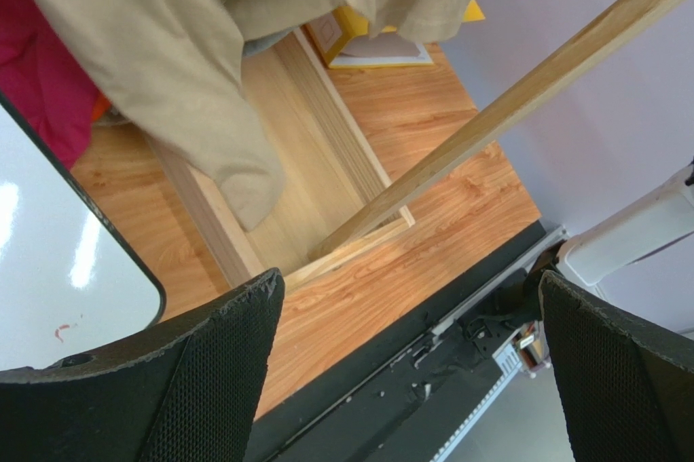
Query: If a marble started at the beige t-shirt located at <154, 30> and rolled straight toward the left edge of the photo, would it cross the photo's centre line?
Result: no
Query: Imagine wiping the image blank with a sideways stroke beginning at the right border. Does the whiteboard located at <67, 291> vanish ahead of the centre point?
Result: no
